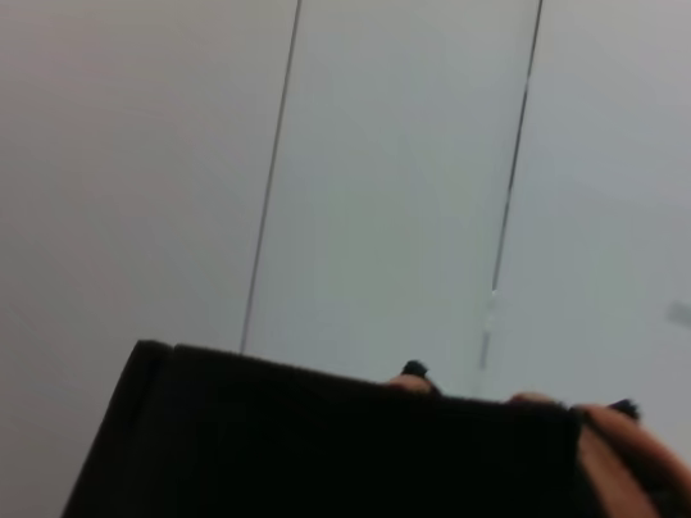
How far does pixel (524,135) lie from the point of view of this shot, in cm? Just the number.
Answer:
88.9
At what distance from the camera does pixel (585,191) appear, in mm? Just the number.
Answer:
862
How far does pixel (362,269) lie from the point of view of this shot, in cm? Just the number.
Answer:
66.3
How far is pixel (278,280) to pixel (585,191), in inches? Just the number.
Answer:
17.0
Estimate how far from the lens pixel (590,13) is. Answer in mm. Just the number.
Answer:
894
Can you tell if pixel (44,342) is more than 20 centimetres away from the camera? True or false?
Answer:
true
